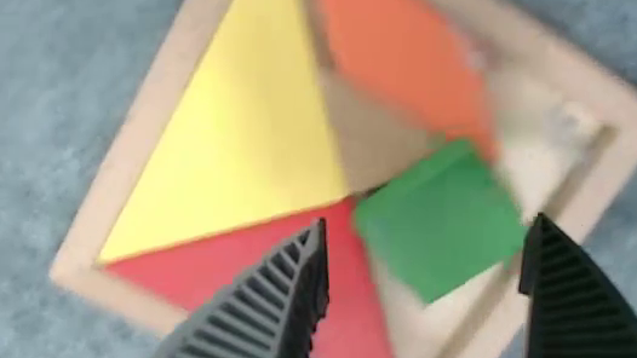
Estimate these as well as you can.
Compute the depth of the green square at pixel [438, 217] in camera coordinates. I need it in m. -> 0.143 m.
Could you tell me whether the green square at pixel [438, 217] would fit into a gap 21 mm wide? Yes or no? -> no
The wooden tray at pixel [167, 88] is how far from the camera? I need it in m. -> Its depth is about 0.137 m.
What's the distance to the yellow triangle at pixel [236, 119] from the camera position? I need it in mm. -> I'd say 140 mm.
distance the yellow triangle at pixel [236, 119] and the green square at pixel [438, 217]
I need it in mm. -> About 58 mm.
